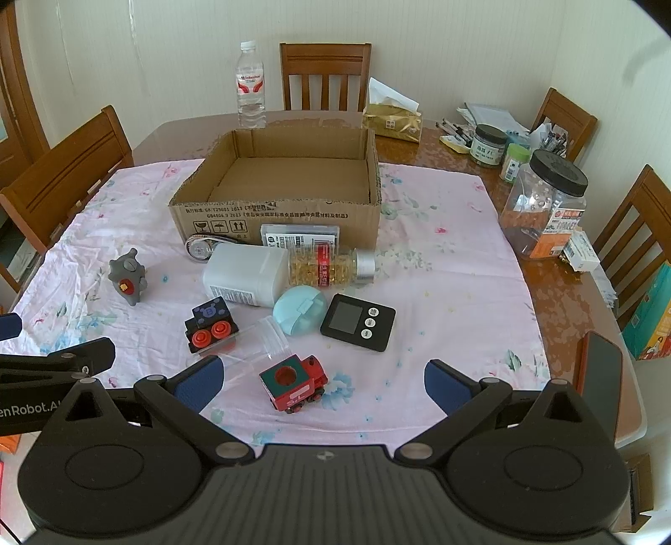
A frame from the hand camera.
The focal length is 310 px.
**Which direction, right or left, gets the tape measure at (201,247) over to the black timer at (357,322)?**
right

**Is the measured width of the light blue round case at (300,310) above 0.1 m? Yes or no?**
No.

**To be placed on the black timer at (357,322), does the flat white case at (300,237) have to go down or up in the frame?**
down

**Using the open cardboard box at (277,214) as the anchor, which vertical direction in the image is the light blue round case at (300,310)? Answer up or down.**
down

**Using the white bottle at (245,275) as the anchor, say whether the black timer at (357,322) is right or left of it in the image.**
right

